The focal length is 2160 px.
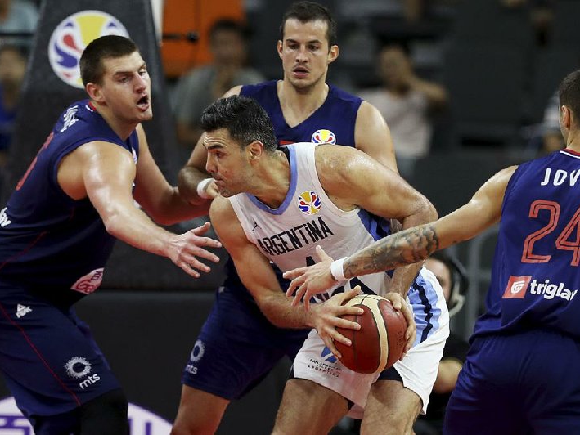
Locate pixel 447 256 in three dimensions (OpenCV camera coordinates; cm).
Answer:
(98, 24, 1350)

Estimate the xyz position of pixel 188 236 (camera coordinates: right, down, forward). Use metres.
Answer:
(-0.42, 0.08, 8.99)

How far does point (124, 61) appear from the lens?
35.2ft

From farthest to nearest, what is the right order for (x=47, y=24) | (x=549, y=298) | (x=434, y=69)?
(x=434, y=69), (x=47, y=24), (x=549, y=298)

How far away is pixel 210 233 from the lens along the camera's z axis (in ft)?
42.1

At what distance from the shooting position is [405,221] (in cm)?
989

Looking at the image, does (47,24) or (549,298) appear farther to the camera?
(47,24)

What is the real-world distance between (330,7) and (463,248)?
638 cm

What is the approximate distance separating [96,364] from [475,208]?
2263 millimetres

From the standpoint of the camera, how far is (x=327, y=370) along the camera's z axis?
10281 mm

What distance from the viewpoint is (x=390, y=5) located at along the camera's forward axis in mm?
25964

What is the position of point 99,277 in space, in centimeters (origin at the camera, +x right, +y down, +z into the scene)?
(-98, 31, 1110)

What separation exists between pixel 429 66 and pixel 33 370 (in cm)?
1399

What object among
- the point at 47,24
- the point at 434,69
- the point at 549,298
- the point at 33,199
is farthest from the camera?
the point at 434,69

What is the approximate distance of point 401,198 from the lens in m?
9.88

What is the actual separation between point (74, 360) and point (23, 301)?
476 mm

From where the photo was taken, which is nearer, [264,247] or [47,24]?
[264,247]

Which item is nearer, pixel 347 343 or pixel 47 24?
pixel 347 343

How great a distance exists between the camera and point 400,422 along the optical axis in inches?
383

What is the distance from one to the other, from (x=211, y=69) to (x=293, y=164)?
883cm

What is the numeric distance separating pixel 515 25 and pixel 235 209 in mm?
12991

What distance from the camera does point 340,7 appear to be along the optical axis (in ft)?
83.4

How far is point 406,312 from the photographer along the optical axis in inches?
367
